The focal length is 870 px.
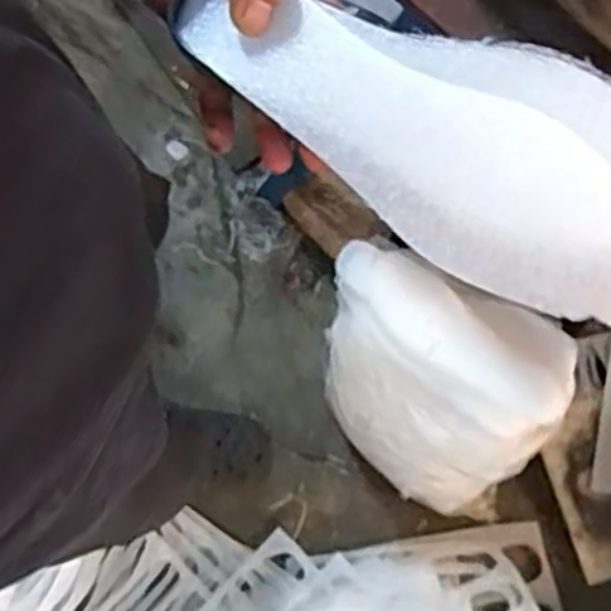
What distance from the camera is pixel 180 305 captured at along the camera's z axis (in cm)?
140.4

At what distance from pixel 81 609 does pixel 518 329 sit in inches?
28.94

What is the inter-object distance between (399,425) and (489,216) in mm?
739

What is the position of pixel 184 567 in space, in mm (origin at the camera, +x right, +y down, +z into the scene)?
(-174, 374, 1287)

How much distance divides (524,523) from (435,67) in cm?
105.0

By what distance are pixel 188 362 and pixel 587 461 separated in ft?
2.04

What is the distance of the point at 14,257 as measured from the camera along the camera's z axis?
14.14 inches

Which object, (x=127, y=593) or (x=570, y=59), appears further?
(x=127, y=593)

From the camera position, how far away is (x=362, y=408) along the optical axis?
3.792 ft

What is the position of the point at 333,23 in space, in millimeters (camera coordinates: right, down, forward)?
(13, -134, 405)

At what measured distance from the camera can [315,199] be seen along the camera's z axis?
1.33 metres

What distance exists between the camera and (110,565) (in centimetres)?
130.8

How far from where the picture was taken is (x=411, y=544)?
1.32 metres

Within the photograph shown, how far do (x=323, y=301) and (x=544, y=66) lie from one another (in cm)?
100.8

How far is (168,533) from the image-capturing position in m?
1.30

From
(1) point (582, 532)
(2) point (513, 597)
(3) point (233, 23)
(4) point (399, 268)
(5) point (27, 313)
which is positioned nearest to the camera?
(5) point (27, 313)

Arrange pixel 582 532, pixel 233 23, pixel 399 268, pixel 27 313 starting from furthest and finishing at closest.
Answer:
pixel 582 532 > pixel 399 268 > pixel 233 23 > pixel 27 313

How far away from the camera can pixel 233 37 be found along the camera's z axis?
1.321ft

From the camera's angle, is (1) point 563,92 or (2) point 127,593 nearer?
(1) point 563,92

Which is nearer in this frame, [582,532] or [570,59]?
[570,59]

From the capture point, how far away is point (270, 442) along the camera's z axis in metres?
1.35

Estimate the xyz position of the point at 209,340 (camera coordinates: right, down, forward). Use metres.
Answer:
(-0.152, 0.055, 1.395)

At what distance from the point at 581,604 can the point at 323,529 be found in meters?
0.39
